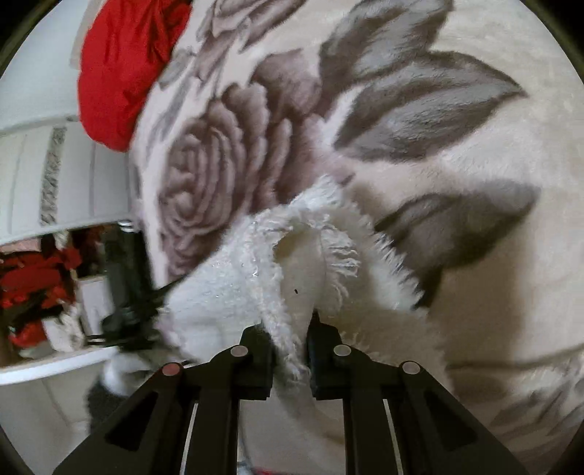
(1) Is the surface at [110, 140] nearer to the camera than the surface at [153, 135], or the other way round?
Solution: surface at [153, 135]
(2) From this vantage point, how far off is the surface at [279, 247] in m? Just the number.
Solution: 0.110
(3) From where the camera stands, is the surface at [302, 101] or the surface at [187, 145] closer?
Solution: surface at [302, 101]
